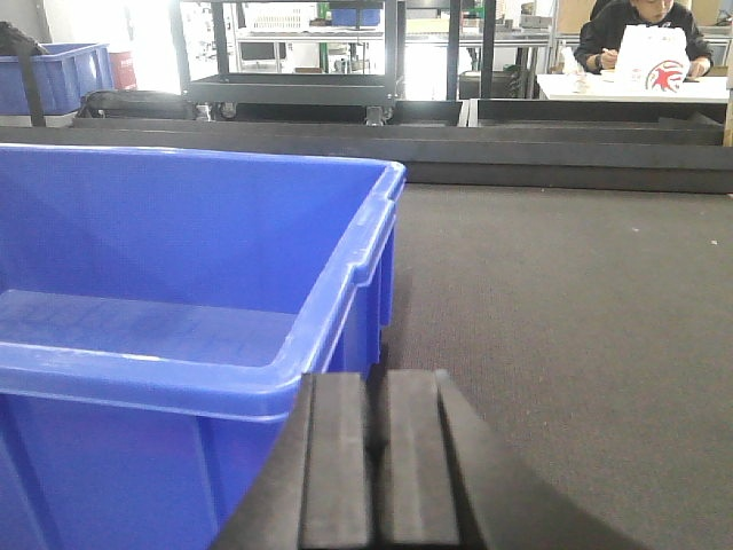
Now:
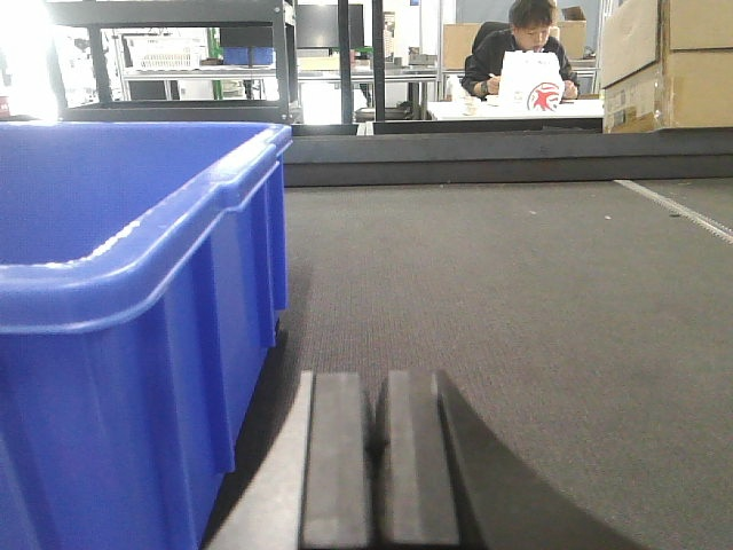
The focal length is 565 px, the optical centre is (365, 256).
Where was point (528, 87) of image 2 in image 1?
[648, 65]
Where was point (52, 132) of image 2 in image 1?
[204, 161]
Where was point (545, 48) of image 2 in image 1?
[671, 21]
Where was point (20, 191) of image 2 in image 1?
[175, 207]
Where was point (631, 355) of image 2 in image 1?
[713, 408]
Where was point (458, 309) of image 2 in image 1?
[548, 339]
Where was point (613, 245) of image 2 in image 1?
[714, 277]
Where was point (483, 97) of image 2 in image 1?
[598, 72]
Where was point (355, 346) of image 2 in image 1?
[449, 368]
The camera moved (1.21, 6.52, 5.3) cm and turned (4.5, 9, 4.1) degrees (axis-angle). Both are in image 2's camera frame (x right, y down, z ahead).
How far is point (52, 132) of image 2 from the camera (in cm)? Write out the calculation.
Match in image 1: (204, 161)
Lens distortion: small
Corrected for the turn = (204, 161) rotated by (-4.5, -9, -4.1) degrees = (100, 217)
Disparity in y = 217 - 132 = 85 px
Pixels from centre = 217 - 256 = -39 px
Depth = (focal length * move down - pixels from centre * move ahead) / disparity = (565 * 6.52 - (-39) * 5.3) / 85 = (3683.8 - (-206.7)) / 85 = 3890.5 / 85 = 45.8 cm
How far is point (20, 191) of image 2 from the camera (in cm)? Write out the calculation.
Match in image 1: (175, 207)
Lens distortion: small
Corrected for the turn = (175, 207) rotated by (-4.5, -9, -4.1) degrees = (69, 268)
Disparity in y = 268 - 191 = 77 px
Pixels from centre = 268 - 256 = 12 px
Depth = (focal length * move down - pixels from centre * move ahead) / disparity = (565 * 6.52 - 12 * 5.3) / 77 = (3683.8 - 63.6) / 77 = 3620.2 / 77 = 47.0 cm
